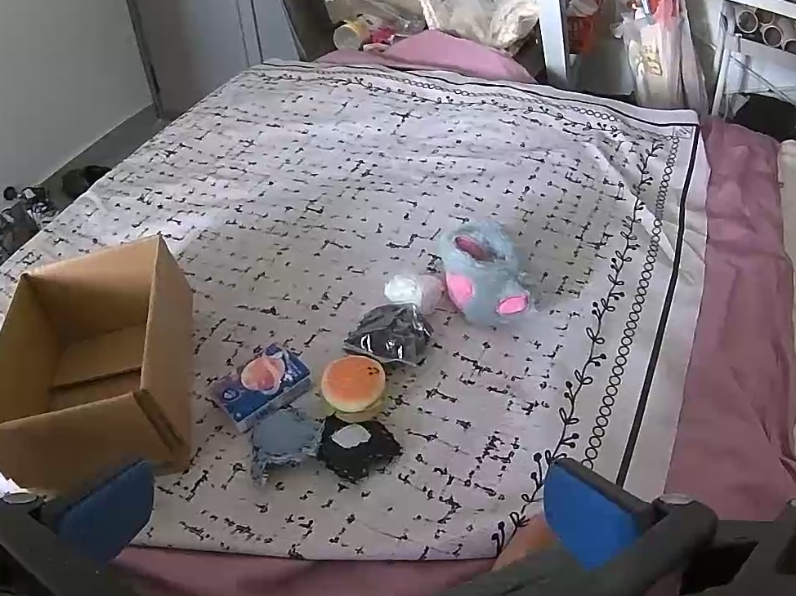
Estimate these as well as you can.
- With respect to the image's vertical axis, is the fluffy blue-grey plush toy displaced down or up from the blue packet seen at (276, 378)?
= up
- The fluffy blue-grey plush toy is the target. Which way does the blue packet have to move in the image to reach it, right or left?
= right
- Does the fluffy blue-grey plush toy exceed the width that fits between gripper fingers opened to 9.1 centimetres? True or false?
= false
